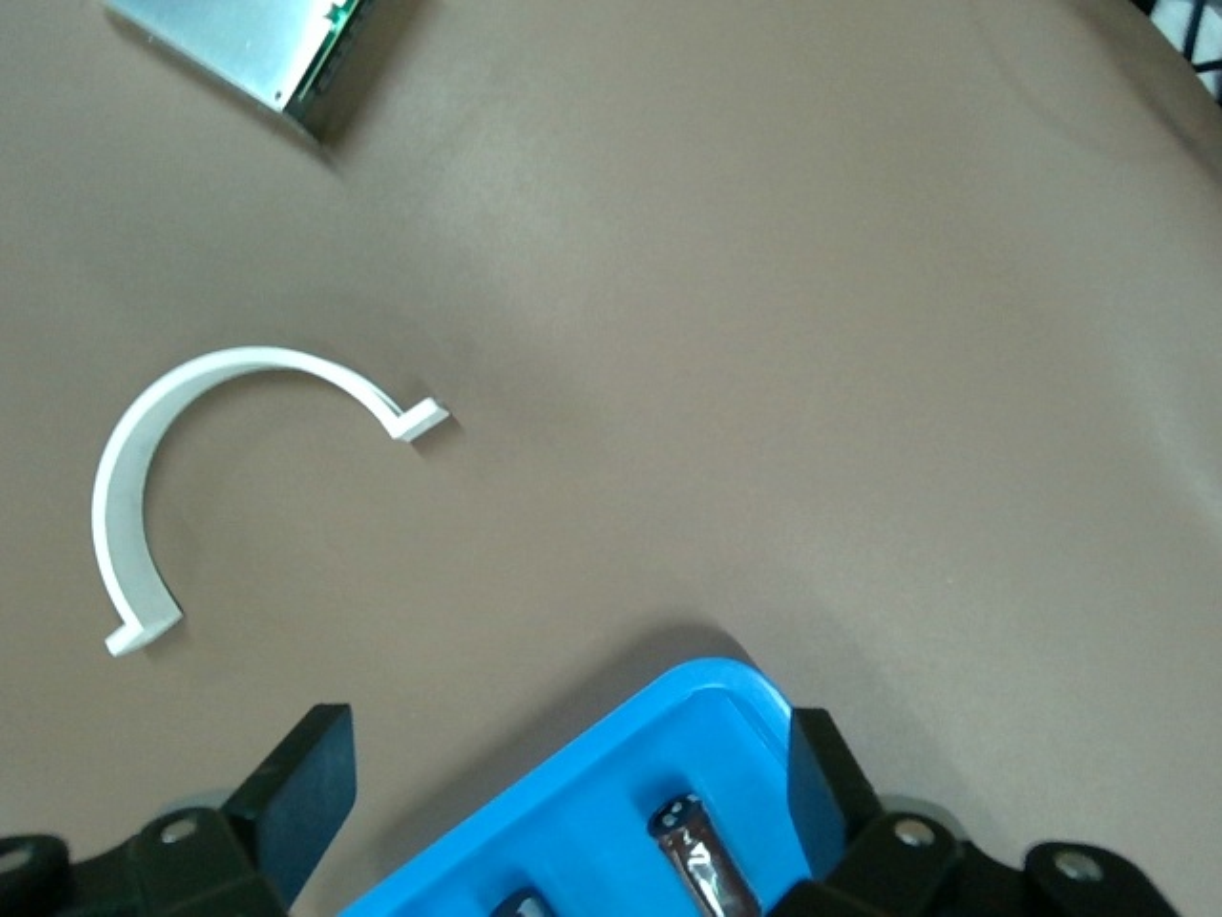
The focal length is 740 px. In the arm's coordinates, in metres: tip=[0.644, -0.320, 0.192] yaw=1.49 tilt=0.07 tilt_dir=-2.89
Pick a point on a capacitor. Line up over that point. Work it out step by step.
Capacitor: at (703, 868)
Where the gripper would land: (607, 585)
Offset right in the picture ≈ 0.044 m
Offset up in the picture ≈ -0.133 m
Picture right, in the arm's axes = (cos(yaw), sin(yaw)) = (cos(1.49), sin(1.49)) = (0.081, 0.997)
Picture up, in the arm's axes = (-sin(yaw), cos(yaw)) = (-0.997, 0.081)
Move = offset right · picture right + offset up · picture up = 0.044 · (0.081, 0.997) + (-0.133) · (-0.997, 0.081) = (0.136, 0.033) m
Target = tip + move = (0.644, -0.320) + (0.136, 0.033) = (0.780, -0.287) m
Distance to move = √(0.136² + 0.033²) = 0.140 m
Lined up before the move (within 0.02 m)? 0.140 ≥ 0.02, so no
